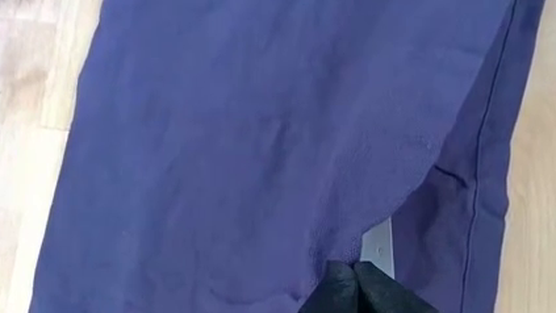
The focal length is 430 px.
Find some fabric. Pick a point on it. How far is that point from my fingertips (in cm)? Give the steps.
Where the fingertips would meet: at (352, 288), depth ≈ 11.0 cm
Fabric: at (284, 91), depth ≈ 21.4 cm
Forward = object depth − fingertip depth = 21.4 − 11.0 = 10.4 cm
Right of the fingertips ≈ -2.4 cm
Down from the fingertips ≈ -8.1 cm
Total distance = √(forward² + right² + down²) = √(10.4² + (-2.4)² + (-8.1)²) = 13.4 cm
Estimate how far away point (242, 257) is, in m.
0.210
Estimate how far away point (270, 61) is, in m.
0.216
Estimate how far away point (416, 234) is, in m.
0.204
